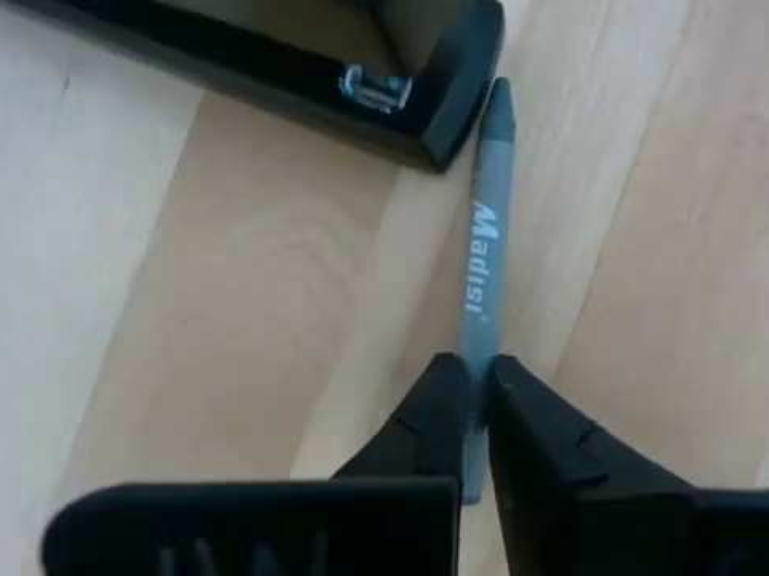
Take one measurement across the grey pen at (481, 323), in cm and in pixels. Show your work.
Physical span: about 8.4 cm
Opposite edges: (468, 503), (500, 79)
Span in pixels = sqrt((500 - 468)^2 + (503 - 79)^2) = 425 px
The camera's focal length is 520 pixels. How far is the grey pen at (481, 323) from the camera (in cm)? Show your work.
Distance = focal length * physical span / span in pixels = 520 * 8.4 / 425 = 10.3 cm
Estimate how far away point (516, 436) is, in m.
0.08
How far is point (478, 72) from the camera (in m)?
0.10
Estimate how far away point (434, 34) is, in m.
0.09
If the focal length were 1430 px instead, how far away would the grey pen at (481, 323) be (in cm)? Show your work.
Distance = focal length * physical span / span in pixels = 1430 * 8.4 / 425 = 28.3 cm
